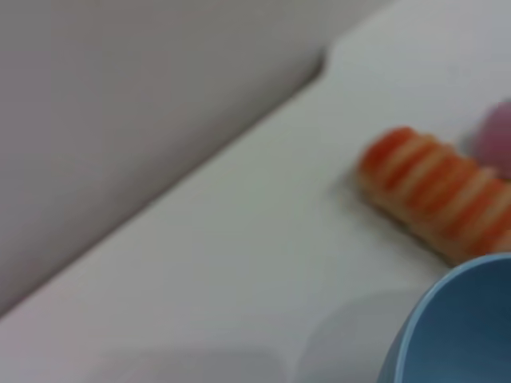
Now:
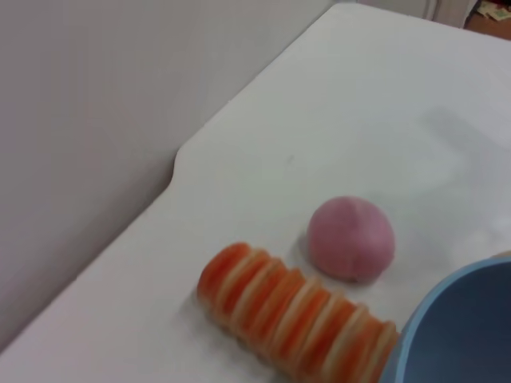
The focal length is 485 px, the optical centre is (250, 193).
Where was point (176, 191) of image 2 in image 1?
[327, 80]
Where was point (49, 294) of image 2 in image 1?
[197, 161]
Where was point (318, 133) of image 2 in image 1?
[483, 40]
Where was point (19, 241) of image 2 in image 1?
[186, 96]
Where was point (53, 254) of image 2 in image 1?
[209, 120]
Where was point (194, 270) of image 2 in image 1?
[346, 153]
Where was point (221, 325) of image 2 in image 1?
[374, 207]
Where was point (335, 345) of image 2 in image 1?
out of view
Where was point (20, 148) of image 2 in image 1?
out of view
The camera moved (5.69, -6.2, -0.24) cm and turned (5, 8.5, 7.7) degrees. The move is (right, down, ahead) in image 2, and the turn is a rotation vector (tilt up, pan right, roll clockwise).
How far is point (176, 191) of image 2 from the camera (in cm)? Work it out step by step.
In image 1: (327, 80)
Lens distortion: small
With the camera's turn undone = (327, 80) rotated by (-5, -8.5, -7.7) degrees = (241, 120)
Disparity in y = 120 - 191 = -71 px
Pixels from centre = 120 - 193 = -73 px
Depth = (focal length * move down - pixels from centre * move ahead) / disparity = (485 * (-6.2) - (-73) * (-0.24)) / (-71) = (-3007 - 17.52) / (-71) = -3024.52 / (-71) = 42.6 cm
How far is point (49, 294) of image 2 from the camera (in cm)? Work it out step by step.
In image 1: (197, 161)
Lens distortion: small
With the camera's turn undone = (197, 161) rotated by (-5, -8.5, -7.7) degrees = (122, 216)
Disparity in y = 216 - 294 = -78 px
Pixels from centre = 216 - 193 = 23 px
Depth = (focal length * move down - pixels from centre * move ahead) / disparity = (485 * (-6.2) - 23 * (-0.24)) / (-78) = (-3007 - (-5.52)) / (-78) = -3001.48 / (-78) = 38.5 cm
